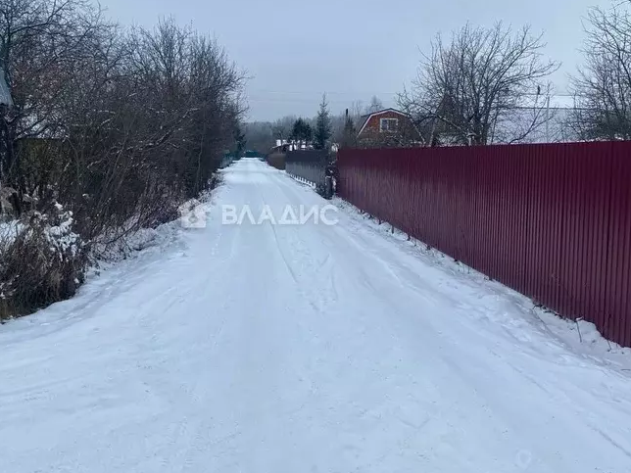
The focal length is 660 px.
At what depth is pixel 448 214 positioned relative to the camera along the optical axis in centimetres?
1268

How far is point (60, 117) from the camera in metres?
12.8

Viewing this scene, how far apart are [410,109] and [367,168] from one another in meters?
4.06

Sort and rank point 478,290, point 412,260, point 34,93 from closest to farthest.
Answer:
point 478,290, point 412,260, point 34,93

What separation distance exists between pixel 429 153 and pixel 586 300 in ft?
23.5

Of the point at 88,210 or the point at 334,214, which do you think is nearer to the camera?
the point at 88,210

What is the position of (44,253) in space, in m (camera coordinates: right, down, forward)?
(-3.25, 0.20, 7.66)

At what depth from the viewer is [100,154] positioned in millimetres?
11880

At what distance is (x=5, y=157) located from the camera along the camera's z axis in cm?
1542

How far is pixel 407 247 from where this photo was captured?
13.8m

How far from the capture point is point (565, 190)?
8001 millimetres

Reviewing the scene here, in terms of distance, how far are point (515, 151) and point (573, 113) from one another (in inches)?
459

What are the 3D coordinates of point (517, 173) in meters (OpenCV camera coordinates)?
(2.84, -0.90, 9.57)

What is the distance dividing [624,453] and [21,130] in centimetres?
1557

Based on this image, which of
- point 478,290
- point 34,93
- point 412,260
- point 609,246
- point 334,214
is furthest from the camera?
point 334,214

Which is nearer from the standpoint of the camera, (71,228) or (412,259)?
(71,228)

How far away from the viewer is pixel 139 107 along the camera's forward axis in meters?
13.6

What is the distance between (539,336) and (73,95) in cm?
948

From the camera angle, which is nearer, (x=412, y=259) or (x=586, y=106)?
(x=412, y=259)

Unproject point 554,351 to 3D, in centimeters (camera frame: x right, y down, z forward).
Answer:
(226, 108, 654)

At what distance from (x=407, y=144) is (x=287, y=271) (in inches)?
631

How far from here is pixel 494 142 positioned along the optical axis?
2323 cm

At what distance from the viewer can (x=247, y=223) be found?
17437 mm
